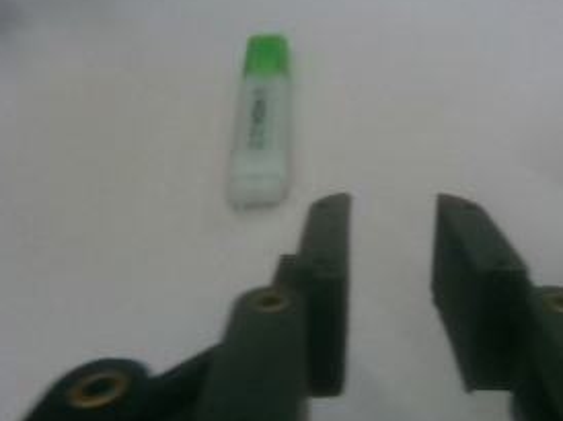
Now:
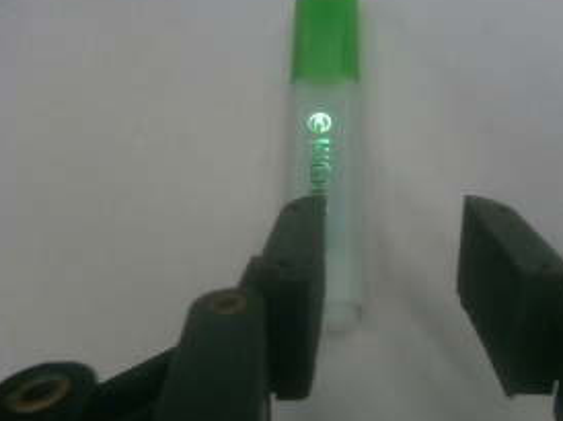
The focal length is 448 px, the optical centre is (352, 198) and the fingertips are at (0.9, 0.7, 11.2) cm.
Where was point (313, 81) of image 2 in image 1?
[256, 74]
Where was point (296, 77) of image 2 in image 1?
[246, 75]
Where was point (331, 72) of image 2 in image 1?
[269, 69]
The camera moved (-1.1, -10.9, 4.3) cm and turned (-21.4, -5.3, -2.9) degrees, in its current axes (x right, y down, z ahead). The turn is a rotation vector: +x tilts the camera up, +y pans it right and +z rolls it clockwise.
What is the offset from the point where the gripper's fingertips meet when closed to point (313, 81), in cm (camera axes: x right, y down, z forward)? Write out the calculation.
Same point in image 1: (256, 74)
Lens distortion: small
With the camera's turn undone = (256, 74) rotated by (21.4, 5.3, 2.9) degrees = (296, -139)
Shift in y = -139 − 81 = -220 px
Pixels from centre = -139 − 198 = -337 px
Depth = (focal length × move down − pixels from centre × move ahead) / shift = (448 × (-10.9) − (-337) × 4.3) / (-220) = (-4883.2 − (-1449.1)) / (-220) = -3434.1 / (-220) = 15.6 cm
Right of the camera = (x − centre x) × depth / focal length = (313 − 352) × 15.6 / 448 = -1.4 cm
Down from the camera = (y − centre y) × depth / focal length = (81 − 198) × 15.6 / 448 = -4.1 cm
From the fingertips = (right, down, depth) − fingertips = (-1.4, -4.1, 15.6) − (0.9, 0.7, 11.2) = (-2.3, -4.8, 4.4) cm
If I closed now, would that point be between the fingertips? no
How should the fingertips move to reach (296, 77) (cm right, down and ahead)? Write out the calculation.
Same point in image 1: (246, 75)
Lens distortion: small
With the camera's turn undone = (246, 75) rotated by (21.4, 5.3, 2.9) degrees = (285, -137)
Shift in y = -137 − 77 = -214 px
Pixels from centre = -137 − 198 = -335 px
Depth = (focal length × move down − pixels from centre × move ahead) / shift = (448 × (-10.9) − (-335) × 4.3) / (-214) = (-4883.2 − (-1440.5)) / (-214) = -3442.7 / (-214) = 16.1 cm
Right of the camera = (x − centre x) × depth / focal length = (296 − 352) × 16.1 / 448 = -2.0 cm
Down from the camera = (y − centre y) × depth / focal length = (77 − 198) × 16.1 / 448 = -4.3 cm
From the fingertips = (right, down, depth) − fingertips = (-2.0, -4.3, 16.1) − (0.9, 0.7, 11.2) = (-2.9, -5.0, 4.9) cm
If I closed now, would that point be between the fingertips? no
